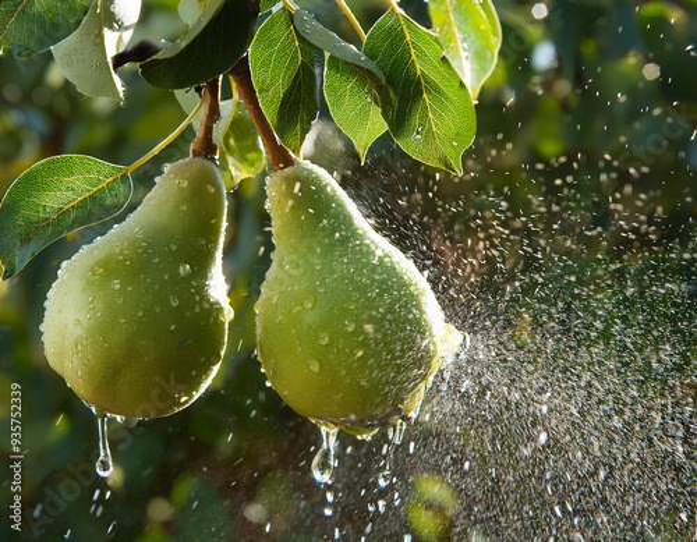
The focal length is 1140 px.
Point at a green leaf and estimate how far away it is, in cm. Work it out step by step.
Location: (421, 92)
Endpoints: (386, 13), (456, 172)
Apparent size = √((456 − 386)² + (172 − 13)²) = 174 px
Real size ≈ 6.1 cm
Depth = focal length × real size / apparent size = 1140 × 6.1 / 174 = 40.0 cm
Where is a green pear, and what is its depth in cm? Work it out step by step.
Location: (345, 310)
Endpoints: (289, 167), (386, 424)
Apparent size = √((386 − 289)² + (424 − 167)²) = 275 px
Real size ≈ 9.6 cm
Depth = focal length × real size / apparent size = 1140 × 9.6 / 275 = 39.8 cm
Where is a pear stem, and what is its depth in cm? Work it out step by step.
Location: (259, 117)
Endpoints: (236, 64), (283, 167)
Apparent size = √((283 − 236)² + (167 − 64)²) = 113 px
Real size ≈ 4.2 cm
Depth = focal length × real size / apparent size = 1140 × 4.2 / 113 = 42.4 cm
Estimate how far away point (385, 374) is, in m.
0.394
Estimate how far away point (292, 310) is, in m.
0.395
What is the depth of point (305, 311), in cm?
39.3
